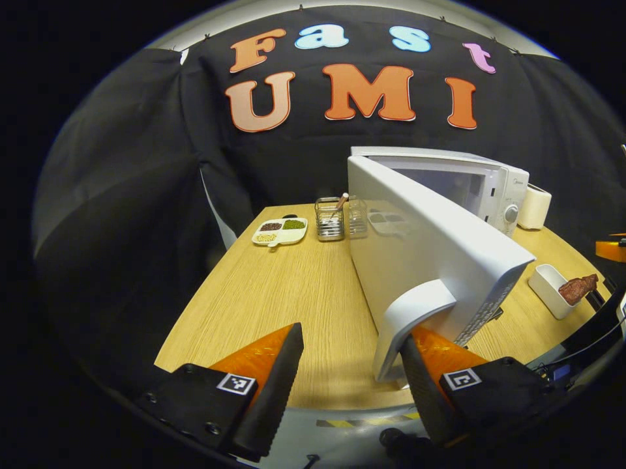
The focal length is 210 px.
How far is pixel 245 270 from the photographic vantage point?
483 millimetres

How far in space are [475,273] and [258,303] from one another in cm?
37.0

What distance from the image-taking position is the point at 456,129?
60.7 centimetres

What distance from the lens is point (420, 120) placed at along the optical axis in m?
0.631

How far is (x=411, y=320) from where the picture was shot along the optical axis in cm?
9.5

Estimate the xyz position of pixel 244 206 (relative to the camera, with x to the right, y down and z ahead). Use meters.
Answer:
(-0.375, -0.173, 1.077)

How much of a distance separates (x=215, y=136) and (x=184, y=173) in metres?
0.259

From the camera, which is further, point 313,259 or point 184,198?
point 184,198

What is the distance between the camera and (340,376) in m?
0.213

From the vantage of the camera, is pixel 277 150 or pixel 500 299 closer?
pixel 500 299

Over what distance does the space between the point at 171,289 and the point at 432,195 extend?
95.4 cm

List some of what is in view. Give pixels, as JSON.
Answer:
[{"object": "tray", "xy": [548, 286]}, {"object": "wire holder", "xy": [328, 220]}]

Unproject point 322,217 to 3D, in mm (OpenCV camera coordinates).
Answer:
(26, -54, 591)

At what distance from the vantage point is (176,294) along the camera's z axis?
74.0cm

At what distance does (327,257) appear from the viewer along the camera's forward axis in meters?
0.492

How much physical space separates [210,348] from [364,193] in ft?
1.216

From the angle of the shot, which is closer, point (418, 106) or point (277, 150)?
point (418, 106)

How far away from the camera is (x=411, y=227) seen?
144mm
